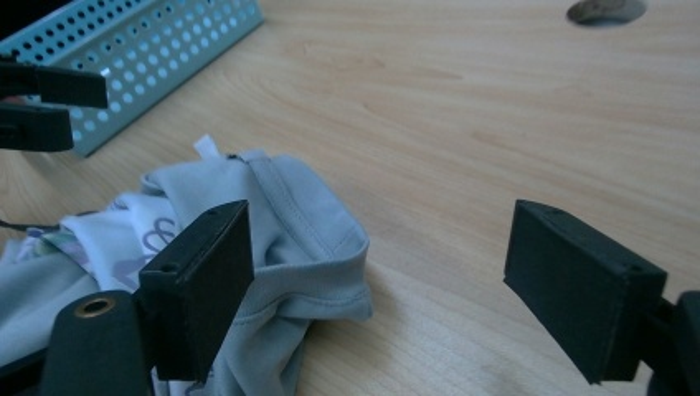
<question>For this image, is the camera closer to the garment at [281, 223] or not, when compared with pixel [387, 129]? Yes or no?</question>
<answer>yes</answer>
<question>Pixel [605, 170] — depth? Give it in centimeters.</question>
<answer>18.0 cm</answer>
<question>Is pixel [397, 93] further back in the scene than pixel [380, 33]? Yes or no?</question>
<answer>no</answer>
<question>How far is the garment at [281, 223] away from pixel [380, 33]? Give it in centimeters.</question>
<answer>25.2 cm</answer>
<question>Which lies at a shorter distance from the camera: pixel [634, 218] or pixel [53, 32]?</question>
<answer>pixel [634, 218]</answer>
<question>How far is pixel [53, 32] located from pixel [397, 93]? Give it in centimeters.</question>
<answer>33.0 cm</answer>
